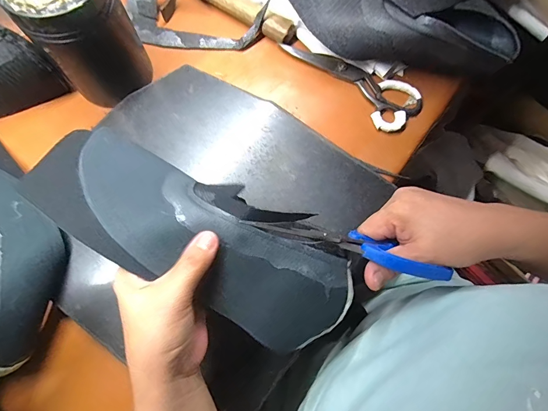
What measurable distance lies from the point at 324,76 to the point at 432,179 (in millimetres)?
360

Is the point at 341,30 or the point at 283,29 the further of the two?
the point at 283,29

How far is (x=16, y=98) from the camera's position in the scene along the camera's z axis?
1.311 feet

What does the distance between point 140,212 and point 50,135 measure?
0.240 m

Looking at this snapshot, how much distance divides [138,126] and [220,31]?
0.175 meters

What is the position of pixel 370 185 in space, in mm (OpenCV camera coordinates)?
(108, -22, 385)

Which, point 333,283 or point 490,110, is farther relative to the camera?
point 490,110

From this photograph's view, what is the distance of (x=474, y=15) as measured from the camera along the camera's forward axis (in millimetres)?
373

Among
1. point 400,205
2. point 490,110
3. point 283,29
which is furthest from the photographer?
point 490,110

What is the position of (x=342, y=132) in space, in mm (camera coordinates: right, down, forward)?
(85, -91, 429)

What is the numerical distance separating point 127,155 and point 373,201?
25.4 cm

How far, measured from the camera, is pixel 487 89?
742mm

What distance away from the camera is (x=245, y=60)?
1.446 ft

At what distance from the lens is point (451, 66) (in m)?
0.402

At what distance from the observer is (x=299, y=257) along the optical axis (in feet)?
0.906

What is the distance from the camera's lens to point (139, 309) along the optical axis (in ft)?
0.809

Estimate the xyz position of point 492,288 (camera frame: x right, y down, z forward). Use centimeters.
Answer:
(17.3, 6.6, 27.3)

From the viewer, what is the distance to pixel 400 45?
0.374 m

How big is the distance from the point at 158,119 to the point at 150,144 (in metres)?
0.032

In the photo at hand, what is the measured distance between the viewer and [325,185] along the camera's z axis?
38.5 cm

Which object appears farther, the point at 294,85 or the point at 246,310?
the point at 294,85

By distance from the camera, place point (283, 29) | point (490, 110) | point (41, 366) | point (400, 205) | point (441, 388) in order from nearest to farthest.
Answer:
point (441, 388), point (400, 205), point (41, 366), point (283, 29), point (490, 110)

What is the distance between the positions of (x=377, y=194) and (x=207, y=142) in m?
0.200
